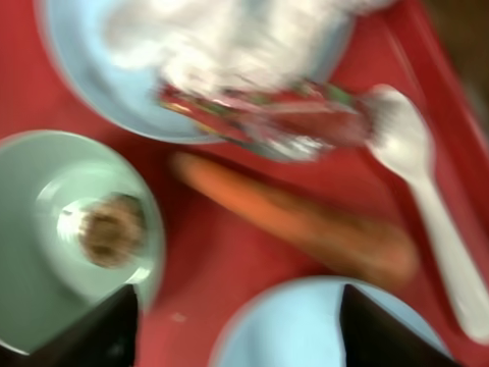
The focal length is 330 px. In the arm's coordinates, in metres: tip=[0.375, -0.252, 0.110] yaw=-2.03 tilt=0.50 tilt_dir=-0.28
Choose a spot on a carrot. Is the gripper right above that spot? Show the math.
Carrot: pixel (356, 244)
Going straight down, the gripper lands at: (257, 243)
Gap right in the picture ≈ 0.052 m
Gap up in the picture ≈ 0.006 m
Picture right, in the arm's axes = (cos(yaw), sin(yaw)) = (cos(-2.03), sin(-2.03)) = (-0.443, -0.896)
Picture up, in the arm's axes = (-sin(yaw), cos(yaw)) = (0.896, -0.443)
Move = gap right × picture right + gap up × picture up = 0.052 × (-0.443, -0.896) + 0.006 × (0.896, -0.443) = (-0.018, -0.049) m
Target = tip + move = (0.375, -0.252) + (-0.018, -0.049) = (0.357, -0.301) m
Distance to move = √((-0.018)² + (-0.049)²) = 0.052 m
Lined up (within 0.02 m)? 0.052 ≥ 0.02, so no
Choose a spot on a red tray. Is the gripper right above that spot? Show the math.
Red tray: pixel (2, 96)
Going straight down, the gripper lands at: (257, 243)
Gap right in the picture ≈ -0.176 m
Gap up in the picture ≈ 0.096 m
Picture right, in the arm's axes = (cos(yaw), sin(yaw)) = (cos(-2.03), sin(-2.03)) = (-0.443, -0.896)
Picture up, in the arm's axes = (-sin(yaw), cos(yaw)) = (0.896, -0.443)
Move = gap right × picture right + gap up × picture up = -0.176 × (-0.443, -0.896) + 0.096 × (0.896, -0.443) = (0.164, 0.115) m
Target = tip + move = (0.375, -0.252) + (0.164, 0.115) = (0.539, -0.137) m
Distance to move = √(0.164² + 0.115²) = 0.200 m
Lined up (within 0.02 m)? 0.200 ≥ 0.02, so no
